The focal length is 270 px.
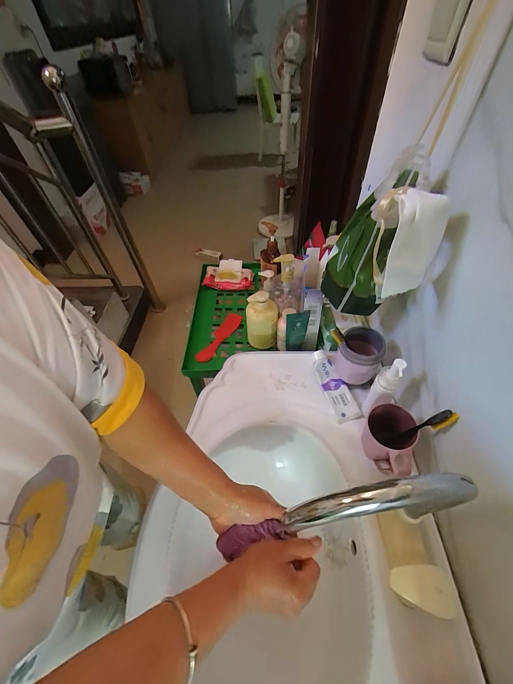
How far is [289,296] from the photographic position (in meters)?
0.722

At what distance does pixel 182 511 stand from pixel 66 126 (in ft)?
4.690

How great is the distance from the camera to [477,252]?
1.226 feet

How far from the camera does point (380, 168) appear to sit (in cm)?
67.5

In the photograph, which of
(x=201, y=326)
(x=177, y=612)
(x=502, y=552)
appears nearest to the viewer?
(x=177, y=612)

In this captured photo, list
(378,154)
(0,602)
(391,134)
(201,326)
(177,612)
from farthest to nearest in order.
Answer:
(201,326)
(378,154)
(391,134)
(177,612)
(0,602)

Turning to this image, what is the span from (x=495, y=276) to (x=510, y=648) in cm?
44.1

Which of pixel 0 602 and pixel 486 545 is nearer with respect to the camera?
pixel 0 602

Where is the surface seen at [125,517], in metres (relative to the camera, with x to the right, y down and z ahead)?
(-0.325, 0.436, 0.672)

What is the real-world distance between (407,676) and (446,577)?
0.462 ft

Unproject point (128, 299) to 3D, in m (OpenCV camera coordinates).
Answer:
(-0.806, -0.269, 1.704)

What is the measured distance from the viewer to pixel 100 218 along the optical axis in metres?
2.394

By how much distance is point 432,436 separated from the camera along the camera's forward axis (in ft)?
1.443

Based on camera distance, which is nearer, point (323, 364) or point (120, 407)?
point (120, 407)

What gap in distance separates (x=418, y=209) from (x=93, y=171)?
1388 mm

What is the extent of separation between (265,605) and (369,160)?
88.1 centimetres

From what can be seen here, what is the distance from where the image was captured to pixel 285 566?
0.333 m

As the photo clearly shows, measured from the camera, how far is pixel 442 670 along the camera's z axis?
1.115 ft

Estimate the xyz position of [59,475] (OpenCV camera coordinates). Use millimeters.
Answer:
(-183, 124, 251)

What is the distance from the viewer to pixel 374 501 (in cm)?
22.4

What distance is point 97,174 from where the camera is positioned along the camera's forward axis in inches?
47.64

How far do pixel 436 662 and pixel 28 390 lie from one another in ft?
1.874

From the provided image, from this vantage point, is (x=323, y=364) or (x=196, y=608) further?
(x=323, y=364)
